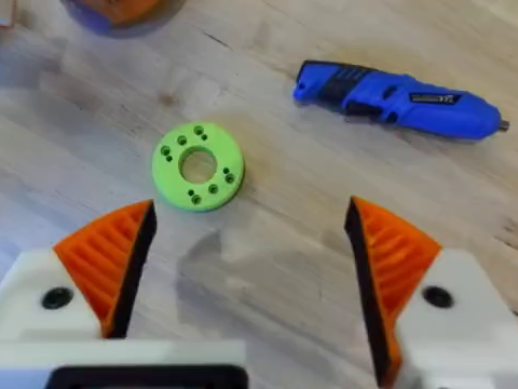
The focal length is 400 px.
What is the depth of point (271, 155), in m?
0.41
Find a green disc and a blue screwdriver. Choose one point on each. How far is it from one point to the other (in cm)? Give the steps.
Green disc: at (193, 136), depth ≈ 38.7 cm
Blue screwdriver: at (359, 91), depth ≈ 37.9 cm
Gap in the image plane ≈ 16.6 cm
Depth gap = 38.7 − 37.9 = 0.8 cm
Distance = √(gap in the image plane² + depth gap²) = √(16.6² + 0.8²) = 16.6 cm
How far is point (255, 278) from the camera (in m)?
0.39
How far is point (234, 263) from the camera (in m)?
0.39
